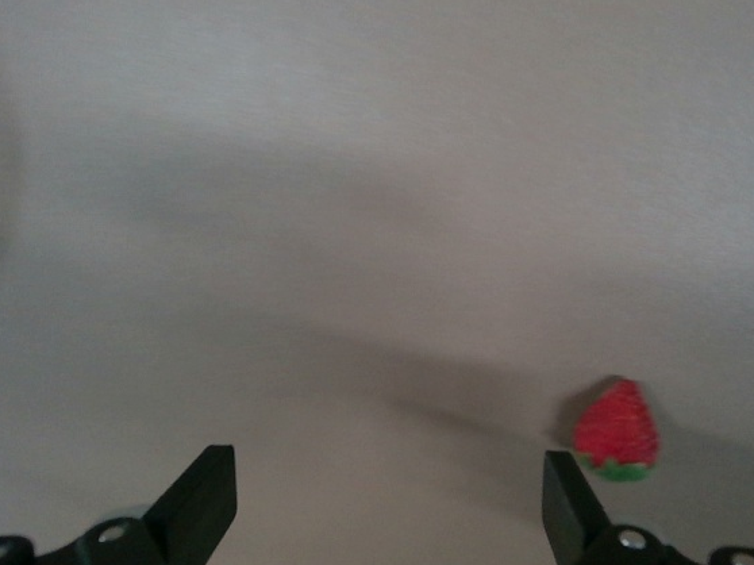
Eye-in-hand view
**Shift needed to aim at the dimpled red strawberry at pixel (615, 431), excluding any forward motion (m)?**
right: 0.082; up: 0.003

